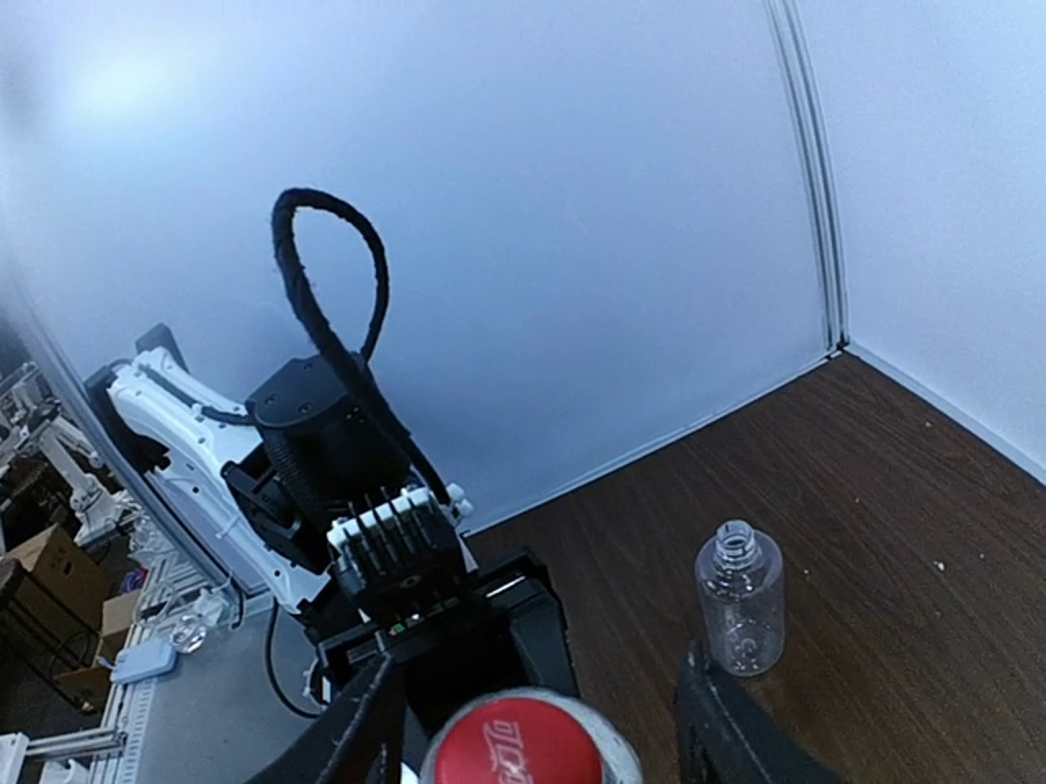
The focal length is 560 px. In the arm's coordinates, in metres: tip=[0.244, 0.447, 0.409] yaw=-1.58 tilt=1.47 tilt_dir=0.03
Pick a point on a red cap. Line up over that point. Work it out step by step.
Red cap: pixel (517, 739)
Spot straight below the gripper: (594, 760)
Error right in the image ≈ -0.019 m
Error up in the image ≈ 0.010 m
Image right, in the arm's axes = (cos(yaw), sin(yaw)) = (cos(-1.58), sin(-1.58)) = (-0.009, -1.000)
Image up, in the arm's axes = (-sin(yaw), cos(yaw)) = (1.000, -0.009)
Move = error right · image right + error up · image up = -0.019 · (-0.009, -1.000) + 0.010 · (1.000, -0.009) = (0.010, 0.019) m
Goal = tip + move = (0.244, 0.447) + (0.010, 0.019) = (0.254, 0.466) m
Length of the move = √(0.010² + 0.019²) = 0.021 m
Lined up before the move (within 0.02 m)? 0.021 ≥ 0.02, so no
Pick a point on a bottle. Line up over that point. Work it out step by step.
Bottle: pixel (739, 567)
Spot straight below the gripper: (594, 760)
Error right in the image ≈ 0.074 m
Error up in the image ≈ 0.202 m
Image right, in the arm's axes = (cos(yaw), sin(yaw)) = (cos(-1.58), sin(-1.58)) = (-0.009, -1.000)
Image up, in the arm's axes = (-sin(yaw), cos(yaw)) = (1.000, -0.009)
Move = error right · image right + error up · image up = 0.074 · (-0.009, -1.000) + 0.202 · (1.000, -0.009) = (0.201, -0.076) m
Goal = tip + move = (0.244, 0.447) + (0.201, -0.076) = (0.445, 0.371) m
Length of the move = √(0.201² + (-0.076)²) = 0.215 m
Lined up before the move (within 0.02 m)? 0.215 ≥ 0.02, so no
